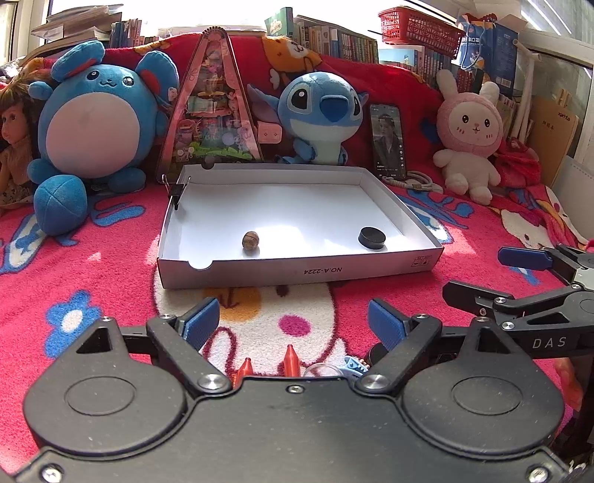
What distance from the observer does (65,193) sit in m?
0.24

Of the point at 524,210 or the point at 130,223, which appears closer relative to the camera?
the point at 130,223

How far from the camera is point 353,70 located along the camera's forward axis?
19.25 inches

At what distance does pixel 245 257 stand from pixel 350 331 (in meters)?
0.13

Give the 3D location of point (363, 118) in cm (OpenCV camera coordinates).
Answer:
(14.0, -23.7, 52.2)

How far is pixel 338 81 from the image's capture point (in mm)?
390

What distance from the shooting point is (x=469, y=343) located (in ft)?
0.23

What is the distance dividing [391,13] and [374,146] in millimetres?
365

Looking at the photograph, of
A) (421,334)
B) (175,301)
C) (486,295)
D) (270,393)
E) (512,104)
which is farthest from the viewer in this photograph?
(512,104)

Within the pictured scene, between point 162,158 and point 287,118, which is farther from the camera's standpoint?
point 287,118

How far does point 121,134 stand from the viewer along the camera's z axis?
310 millimetres

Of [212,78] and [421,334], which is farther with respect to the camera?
[212,78]

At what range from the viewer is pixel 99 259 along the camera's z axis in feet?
0.77

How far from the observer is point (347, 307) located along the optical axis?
0.24 meters

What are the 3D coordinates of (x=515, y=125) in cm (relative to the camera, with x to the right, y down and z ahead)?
(62.5, -30.8, 55.4)

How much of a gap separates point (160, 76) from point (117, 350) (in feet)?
1.33

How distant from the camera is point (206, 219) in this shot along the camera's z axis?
1.056ft

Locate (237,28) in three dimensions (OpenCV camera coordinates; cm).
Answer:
(-14.4, -50.9, 53.8)

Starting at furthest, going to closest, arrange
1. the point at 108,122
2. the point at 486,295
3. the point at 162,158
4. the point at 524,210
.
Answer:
1. the point at 524,210
2. the point at 162,158
3. the point at 108,122
4. the point at 486,295

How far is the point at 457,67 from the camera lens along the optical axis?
0.52 meters

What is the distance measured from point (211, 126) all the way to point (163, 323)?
0.36m

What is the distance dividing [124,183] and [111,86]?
0.15 meters

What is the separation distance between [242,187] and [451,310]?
327 mm
